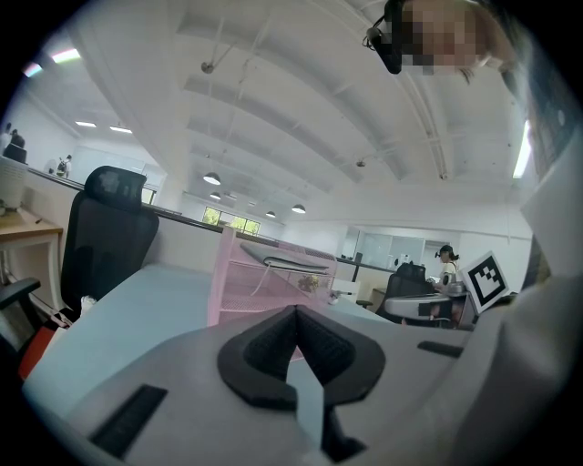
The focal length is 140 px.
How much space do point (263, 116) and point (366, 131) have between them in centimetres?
225.4

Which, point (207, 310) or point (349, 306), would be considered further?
point (349, 306)

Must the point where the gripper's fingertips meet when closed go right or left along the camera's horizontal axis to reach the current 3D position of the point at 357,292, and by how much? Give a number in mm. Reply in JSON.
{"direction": "right", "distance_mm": 619}

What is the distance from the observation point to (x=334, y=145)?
9.631ft

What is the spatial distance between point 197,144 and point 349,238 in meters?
6.191

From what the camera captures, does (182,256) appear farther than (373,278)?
No

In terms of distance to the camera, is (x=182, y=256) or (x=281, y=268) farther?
(x=182, y=256)

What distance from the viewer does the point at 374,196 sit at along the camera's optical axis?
12.042ft

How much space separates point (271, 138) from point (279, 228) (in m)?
3.751

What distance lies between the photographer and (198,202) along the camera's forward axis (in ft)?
16.924

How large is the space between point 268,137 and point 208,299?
13.060ft

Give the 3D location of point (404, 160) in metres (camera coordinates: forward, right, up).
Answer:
(2.557, 2.656, 1.823)

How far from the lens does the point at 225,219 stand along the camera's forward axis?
219.83 inches

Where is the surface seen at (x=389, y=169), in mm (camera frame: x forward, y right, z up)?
(2879, 2412, 1678)

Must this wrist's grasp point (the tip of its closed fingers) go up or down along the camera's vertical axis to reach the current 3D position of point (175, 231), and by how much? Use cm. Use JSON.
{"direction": "up", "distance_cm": 7.5}

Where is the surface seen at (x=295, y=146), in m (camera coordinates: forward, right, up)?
(3.343, 0.045, 2.409)

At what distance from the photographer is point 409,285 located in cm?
111.6

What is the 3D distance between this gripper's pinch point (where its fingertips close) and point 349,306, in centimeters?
84.4

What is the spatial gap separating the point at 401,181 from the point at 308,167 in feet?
9.029

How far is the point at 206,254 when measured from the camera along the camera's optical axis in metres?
0.657

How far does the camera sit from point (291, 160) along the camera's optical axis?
3.916 m

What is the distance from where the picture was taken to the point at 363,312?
0.712 meters

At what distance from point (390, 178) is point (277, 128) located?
3329 mm

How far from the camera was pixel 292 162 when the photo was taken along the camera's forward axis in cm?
395.8

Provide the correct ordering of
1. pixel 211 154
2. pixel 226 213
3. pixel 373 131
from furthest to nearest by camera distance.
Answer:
pixel 226 213, pixel 211 154, pixel 373 131

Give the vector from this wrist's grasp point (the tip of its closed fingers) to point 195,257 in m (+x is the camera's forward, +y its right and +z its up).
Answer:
(0.518, -0.523, -0.058)

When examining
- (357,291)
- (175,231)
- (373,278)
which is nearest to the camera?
(175,231)
